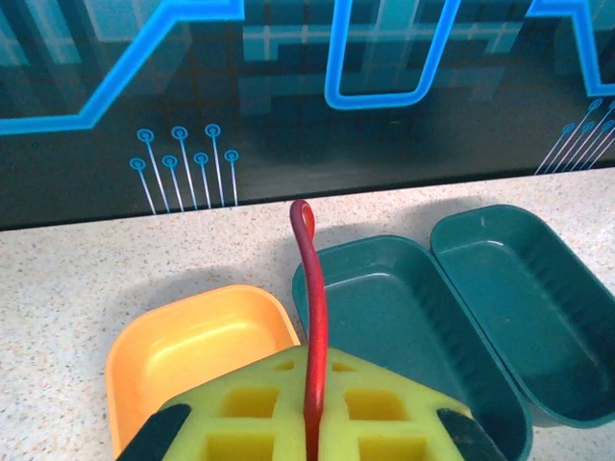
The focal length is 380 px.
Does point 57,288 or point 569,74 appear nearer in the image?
point 57,288

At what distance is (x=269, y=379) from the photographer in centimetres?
7.2

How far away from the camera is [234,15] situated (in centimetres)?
34.1

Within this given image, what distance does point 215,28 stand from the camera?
0.346 meters

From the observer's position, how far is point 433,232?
43.7 cm

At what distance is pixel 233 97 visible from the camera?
40.4cm

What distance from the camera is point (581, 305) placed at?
428 mm

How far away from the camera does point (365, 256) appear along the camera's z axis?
1.444 feet

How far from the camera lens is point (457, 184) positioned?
1.926 ft

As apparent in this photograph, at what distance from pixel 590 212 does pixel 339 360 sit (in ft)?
2.152

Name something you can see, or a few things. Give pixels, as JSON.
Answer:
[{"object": "red cable", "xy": [309, 289]}]

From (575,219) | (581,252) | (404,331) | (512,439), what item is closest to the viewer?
(512,439)

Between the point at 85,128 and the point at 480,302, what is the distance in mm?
492

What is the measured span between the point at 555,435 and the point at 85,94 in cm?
57.9

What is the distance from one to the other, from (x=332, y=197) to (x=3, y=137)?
0.391 meters

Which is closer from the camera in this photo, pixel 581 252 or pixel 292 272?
pixel 292 272

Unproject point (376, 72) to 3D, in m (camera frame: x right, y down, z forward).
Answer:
(0.077, -0.177, 0.418)

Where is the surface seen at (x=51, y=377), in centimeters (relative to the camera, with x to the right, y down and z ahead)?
(-25.4, 14.7, 36.7)
